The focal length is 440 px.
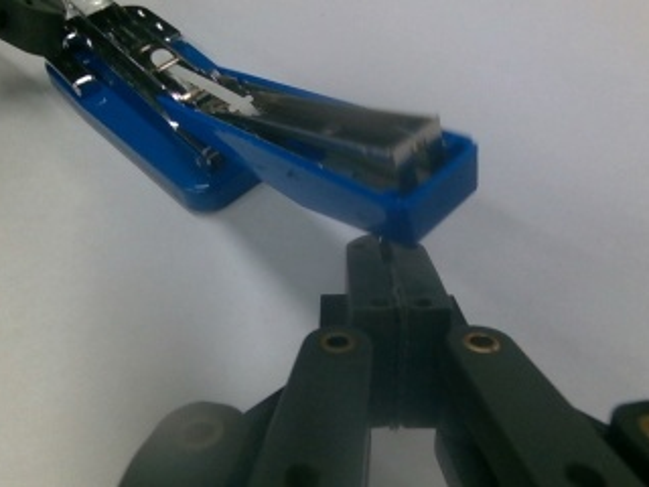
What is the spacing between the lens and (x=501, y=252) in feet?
0.47

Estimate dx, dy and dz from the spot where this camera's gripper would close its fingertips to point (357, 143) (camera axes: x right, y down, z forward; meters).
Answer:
(-0.007, -0.025, -0.030)

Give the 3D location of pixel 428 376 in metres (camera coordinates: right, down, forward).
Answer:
(0.019, 0.023, 0.077)

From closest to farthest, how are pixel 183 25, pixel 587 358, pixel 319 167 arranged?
pixel 319 167 → pixel 587 358 → pixel 183 25

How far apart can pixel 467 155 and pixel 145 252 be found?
117 millimetres

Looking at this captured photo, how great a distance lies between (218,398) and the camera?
12.3 centimetres

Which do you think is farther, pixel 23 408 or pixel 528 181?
pixel 528 181

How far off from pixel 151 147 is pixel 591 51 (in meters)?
0.20

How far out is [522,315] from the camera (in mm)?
129

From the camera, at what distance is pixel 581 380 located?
117 millimetres

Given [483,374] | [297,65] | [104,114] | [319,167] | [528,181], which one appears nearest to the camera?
[483,374]

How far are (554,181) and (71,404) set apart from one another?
0.17 metres

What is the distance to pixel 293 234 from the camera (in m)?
0.15

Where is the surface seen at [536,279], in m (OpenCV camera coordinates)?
(0.067, 0.011, 0.136)

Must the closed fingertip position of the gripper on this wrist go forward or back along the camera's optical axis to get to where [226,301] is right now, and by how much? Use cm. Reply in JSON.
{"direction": "forward", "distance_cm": 2.8}

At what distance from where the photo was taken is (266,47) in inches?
8.60

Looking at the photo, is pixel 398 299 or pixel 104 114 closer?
pixel 398 299

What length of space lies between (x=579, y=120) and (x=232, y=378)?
16.4 centimetres

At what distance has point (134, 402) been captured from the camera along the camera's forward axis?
0.408ft

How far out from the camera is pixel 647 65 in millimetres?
191

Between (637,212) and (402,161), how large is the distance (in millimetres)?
119

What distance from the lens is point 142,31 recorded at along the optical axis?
0.18m

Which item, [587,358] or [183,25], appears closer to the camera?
[587,358]

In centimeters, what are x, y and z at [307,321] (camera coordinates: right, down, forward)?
(-0.5, 2.4, 13.4)

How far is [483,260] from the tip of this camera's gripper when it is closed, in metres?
0.05

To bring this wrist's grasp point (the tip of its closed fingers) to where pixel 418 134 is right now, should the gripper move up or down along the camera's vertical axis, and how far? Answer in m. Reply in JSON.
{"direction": "up", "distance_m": 0.025}
